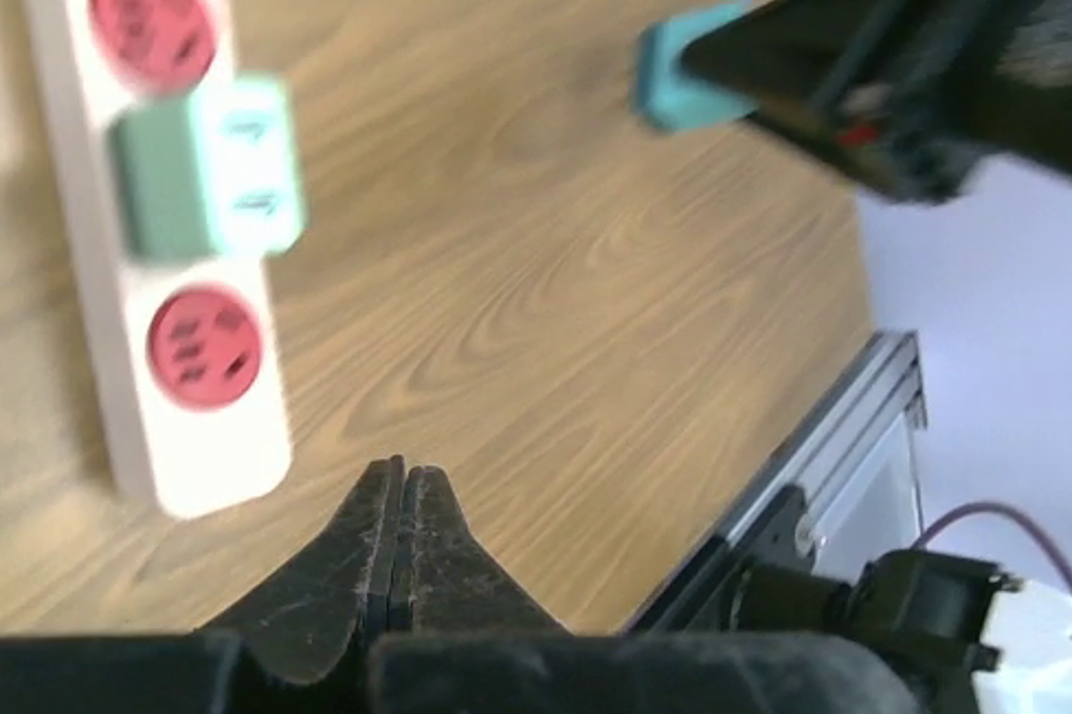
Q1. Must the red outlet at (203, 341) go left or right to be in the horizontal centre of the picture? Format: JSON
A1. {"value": "right"}

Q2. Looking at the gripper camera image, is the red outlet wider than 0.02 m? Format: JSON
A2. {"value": true}

